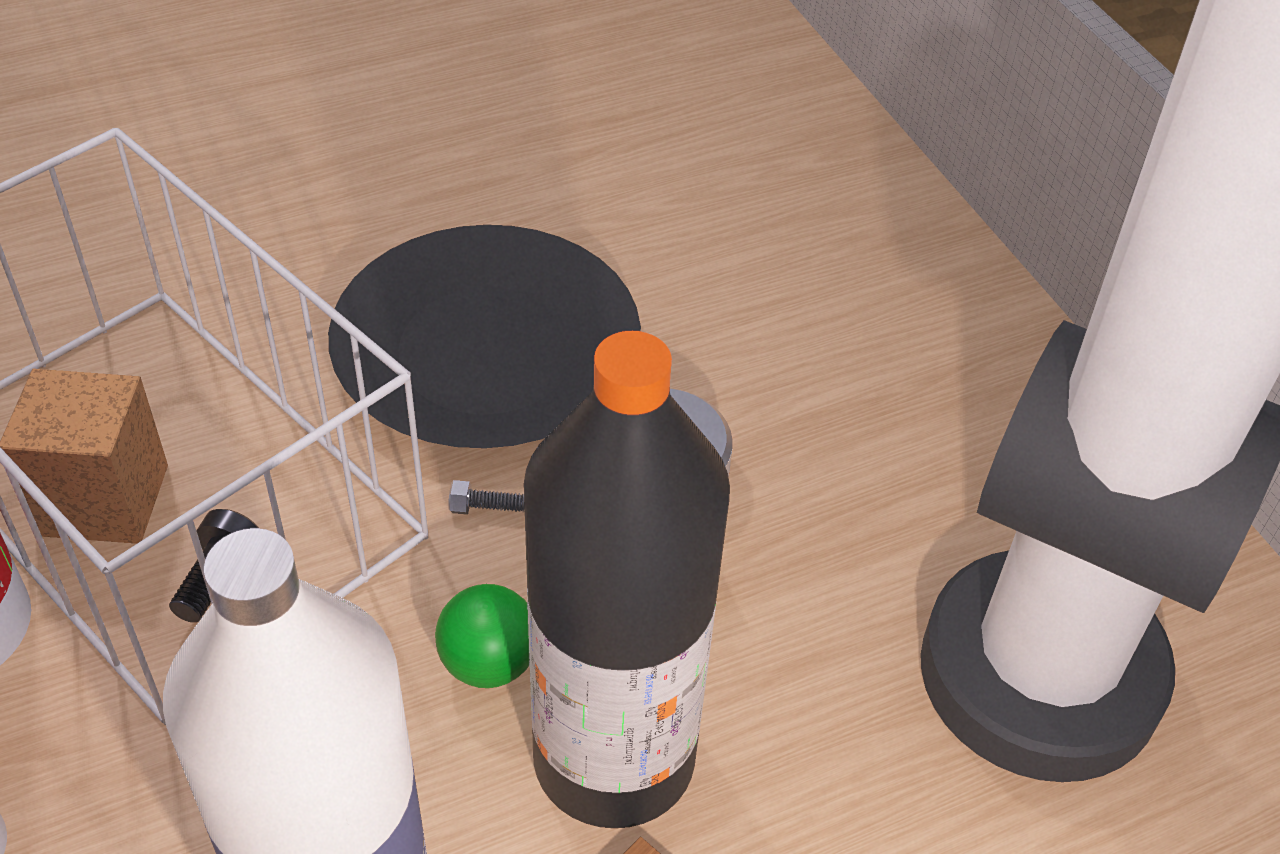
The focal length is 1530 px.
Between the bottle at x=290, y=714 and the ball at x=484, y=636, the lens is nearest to the bottle.
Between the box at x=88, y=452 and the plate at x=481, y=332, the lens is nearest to the box.
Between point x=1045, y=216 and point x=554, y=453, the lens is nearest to point x=554, y=453.
